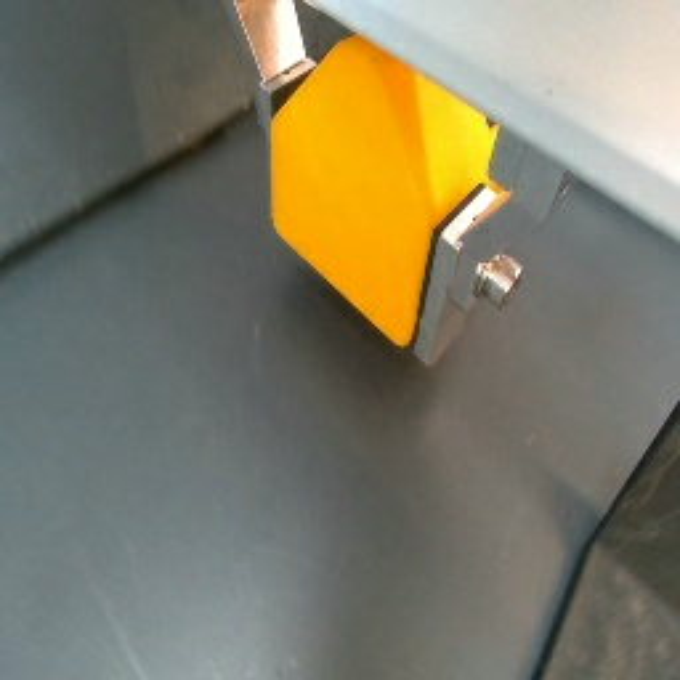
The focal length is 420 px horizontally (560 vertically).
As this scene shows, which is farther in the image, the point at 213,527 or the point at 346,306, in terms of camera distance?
the point at 346,306

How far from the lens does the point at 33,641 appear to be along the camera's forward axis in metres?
0.108

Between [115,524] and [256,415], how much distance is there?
0.048 meters

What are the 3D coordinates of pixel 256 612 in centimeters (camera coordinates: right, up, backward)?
(-2.1, -5.5, -11.2)

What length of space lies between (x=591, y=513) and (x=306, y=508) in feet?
0.288

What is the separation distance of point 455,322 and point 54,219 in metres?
0.164

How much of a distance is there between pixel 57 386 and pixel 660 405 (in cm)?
21.3

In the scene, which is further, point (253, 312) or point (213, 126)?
point (213, 126)

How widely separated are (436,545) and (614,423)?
0.243 ft

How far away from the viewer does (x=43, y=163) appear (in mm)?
170

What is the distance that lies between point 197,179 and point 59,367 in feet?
0.300

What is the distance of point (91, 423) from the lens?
13.8cm

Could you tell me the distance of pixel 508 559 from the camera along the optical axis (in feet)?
0.395

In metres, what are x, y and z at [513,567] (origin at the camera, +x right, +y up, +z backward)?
(0.053, -0.049, -0.119)

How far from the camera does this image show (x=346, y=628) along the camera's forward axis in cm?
11.1

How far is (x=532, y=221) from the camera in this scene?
0.093m

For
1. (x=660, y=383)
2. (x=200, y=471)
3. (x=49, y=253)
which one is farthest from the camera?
(x=49, y=253)

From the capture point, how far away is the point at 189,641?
0.109 metres

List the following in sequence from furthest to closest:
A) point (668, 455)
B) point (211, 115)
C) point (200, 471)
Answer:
point (211, 115) > point (200, 471) > point (668, 455)

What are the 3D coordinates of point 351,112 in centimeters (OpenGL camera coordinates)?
(0.5, 4.7, -11.4)

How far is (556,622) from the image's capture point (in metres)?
0.113

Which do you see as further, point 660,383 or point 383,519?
point 660,383

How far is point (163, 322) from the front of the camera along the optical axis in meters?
0.159
